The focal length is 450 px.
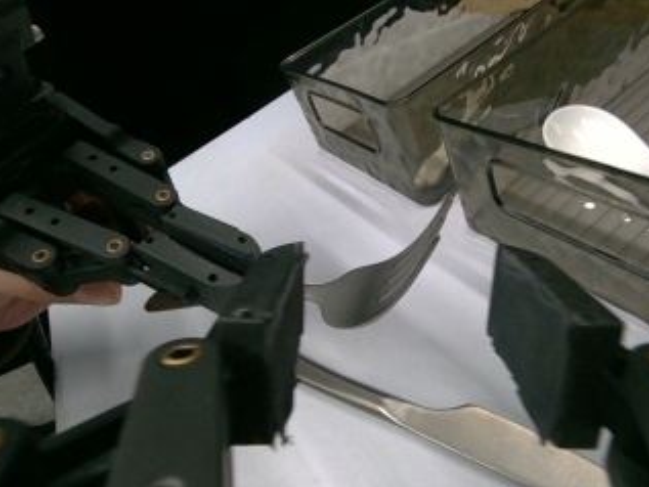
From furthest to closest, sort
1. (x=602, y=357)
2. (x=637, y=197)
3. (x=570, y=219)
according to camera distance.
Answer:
(x=570, y=219) → (x=637, y=197) → (x=602, y=357)

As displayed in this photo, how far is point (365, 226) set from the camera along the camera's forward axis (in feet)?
0.972

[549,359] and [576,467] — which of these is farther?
[576,467]

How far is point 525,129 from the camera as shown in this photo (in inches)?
9.86

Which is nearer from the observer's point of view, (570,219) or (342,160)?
(570,219)

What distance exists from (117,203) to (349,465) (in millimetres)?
144

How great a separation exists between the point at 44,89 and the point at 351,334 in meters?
0.177

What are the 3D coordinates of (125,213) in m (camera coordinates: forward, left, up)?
(0.181, 0.078, 0.012)

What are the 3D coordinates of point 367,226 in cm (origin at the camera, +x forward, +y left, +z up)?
(29.6, -2.9, 1.2)

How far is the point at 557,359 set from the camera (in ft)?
0.234

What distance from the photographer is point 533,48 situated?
227mm

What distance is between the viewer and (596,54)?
255mm

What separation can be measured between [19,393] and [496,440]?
1567 mm

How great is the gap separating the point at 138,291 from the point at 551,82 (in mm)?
318

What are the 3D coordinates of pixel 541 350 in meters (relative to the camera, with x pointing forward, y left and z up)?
(0.077, -0.039, -0.019)

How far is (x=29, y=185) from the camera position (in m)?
0.173

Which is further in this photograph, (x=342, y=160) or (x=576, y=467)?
(x=342, y=160)

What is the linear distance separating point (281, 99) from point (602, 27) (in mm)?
345

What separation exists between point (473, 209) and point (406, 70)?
8.69 inches

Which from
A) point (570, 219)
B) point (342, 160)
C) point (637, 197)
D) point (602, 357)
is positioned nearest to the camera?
point (602, 357)

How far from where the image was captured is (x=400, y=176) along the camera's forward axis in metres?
0.286

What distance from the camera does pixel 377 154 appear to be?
0.954ft

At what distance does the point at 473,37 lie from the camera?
426mm
